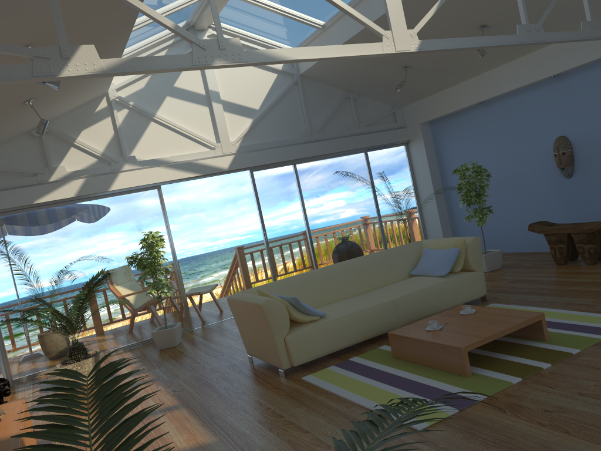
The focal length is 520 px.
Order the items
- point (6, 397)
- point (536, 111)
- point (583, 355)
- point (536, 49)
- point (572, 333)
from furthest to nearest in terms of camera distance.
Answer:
point (536, 111), point (536, 49), point (6, 397), point (572, 333), point (583, 355)

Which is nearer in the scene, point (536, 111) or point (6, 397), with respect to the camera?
point (6, 397)

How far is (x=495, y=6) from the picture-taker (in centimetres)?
555

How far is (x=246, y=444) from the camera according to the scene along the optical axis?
3090 millimetres

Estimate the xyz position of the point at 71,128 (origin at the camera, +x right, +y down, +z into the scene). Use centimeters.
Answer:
(-284, -120, 645)

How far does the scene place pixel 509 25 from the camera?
231 inches

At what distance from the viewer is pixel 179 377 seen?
189 inches

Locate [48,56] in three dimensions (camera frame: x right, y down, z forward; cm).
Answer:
(-131, -88, 270)

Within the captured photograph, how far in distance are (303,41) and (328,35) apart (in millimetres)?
611

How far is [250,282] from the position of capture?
945cm

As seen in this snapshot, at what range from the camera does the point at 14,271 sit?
240 inches

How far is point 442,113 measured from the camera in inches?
312

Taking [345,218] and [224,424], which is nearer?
[224,424]

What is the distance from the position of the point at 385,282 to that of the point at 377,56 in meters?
2.46

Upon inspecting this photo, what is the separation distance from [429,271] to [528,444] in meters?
2.75

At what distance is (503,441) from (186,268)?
1175cm

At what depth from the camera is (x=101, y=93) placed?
6.54m

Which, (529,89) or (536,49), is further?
(529,89)

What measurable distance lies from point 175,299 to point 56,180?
2089mm

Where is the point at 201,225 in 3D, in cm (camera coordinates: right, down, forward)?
(-261, 1, 1374)

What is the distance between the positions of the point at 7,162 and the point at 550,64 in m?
6.55

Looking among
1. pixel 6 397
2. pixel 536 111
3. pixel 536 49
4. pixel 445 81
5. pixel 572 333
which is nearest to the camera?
pixel 572 333

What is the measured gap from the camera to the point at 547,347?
356 centimetres
